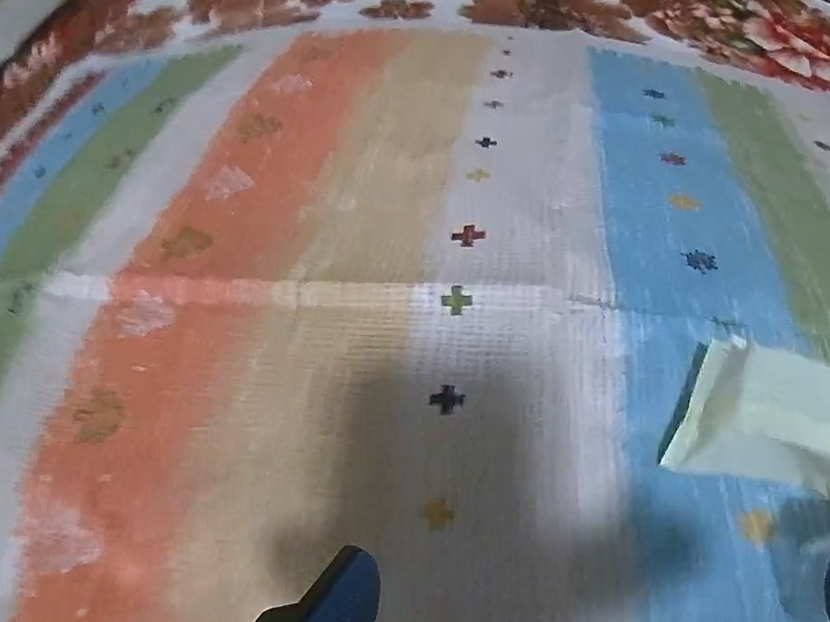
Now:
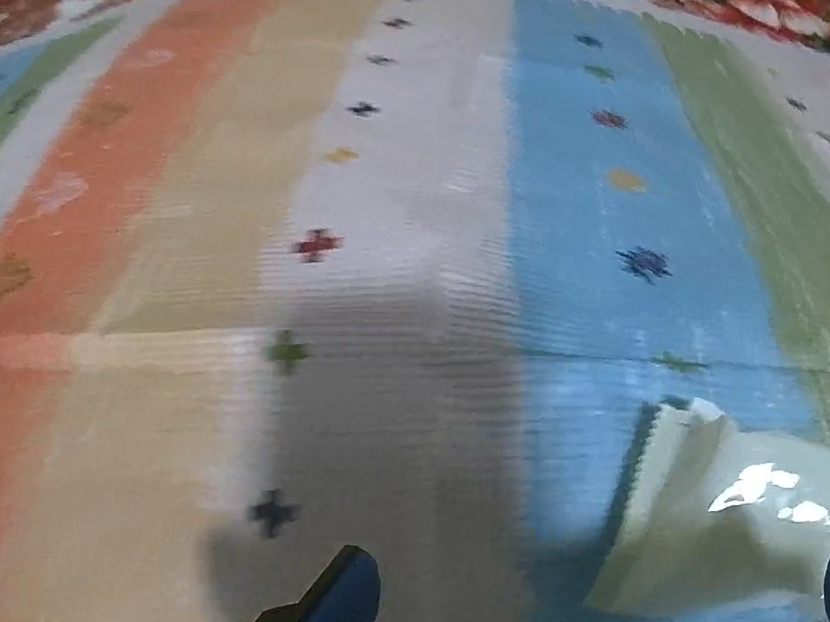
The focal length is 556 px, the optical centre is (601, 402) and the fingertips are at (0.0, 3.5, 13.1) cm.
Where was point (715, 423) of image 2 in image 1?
[744, 344]
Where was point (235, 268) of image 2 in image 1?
[408, 246]
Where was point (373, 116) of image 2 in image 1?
[495, 148]
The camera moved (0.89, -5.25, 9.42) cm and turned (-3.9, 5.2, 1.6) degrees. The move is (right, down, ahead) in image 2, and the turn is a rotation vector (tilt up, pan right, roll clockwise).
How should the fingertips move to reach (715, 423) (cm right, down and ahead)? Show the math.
Match in image 1: (744, 344)
Lens distortion: small
Corrected for the turn = (744, 344) rotated by (3.9, -5.2, -1.6) degrees = (690, 304)
Disparity in y = 304 - 423 = -119 px
Pixels from centre = 304 - 402 = -98 px
Depth = (focal length × move down - pixels from centre × move ahead) / disparity = (556 × (-5.25) - (-98) × 9.42) / (-119) = (-2919 - (-923.16)) / (-119) = -1995.84 / (-119) = 16.8 cm
Right of the camera = (x - centre x) × depth / focal length = (715 - 601) × 16.8 / 556 = 3.4 cm
Down from the camera = (y - centre y) × depth / focal length = (423 - 402) × 16.8 / 556 = 0.6 cm
From the fingertips = (right, down, depth) - fingertips = (3.4, 0.6, 16.8) - (0.0, 3.5, 13.1) = (3.4, -2.9, 3.7) cm
If I closed now, would that point be between the fingertips? no
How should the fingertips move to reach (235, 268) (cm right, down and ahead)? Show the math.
Match in image 1: (408, 246)
Lens distortion: too large to triangulate
Estimated depth ≈ 18.7 cm
Right of the camera ≈ -15.0 cm
Down from the camera ≈ -5.5 cm
From the fingertips = (right, down, depth) - fingertips = (-15.0, -5.5, 18.7) - (0.0, 3.5, 13.1) = (-15.0, -9.0, 5.6) cm
If I closed now, would that point be between the fingertips? no
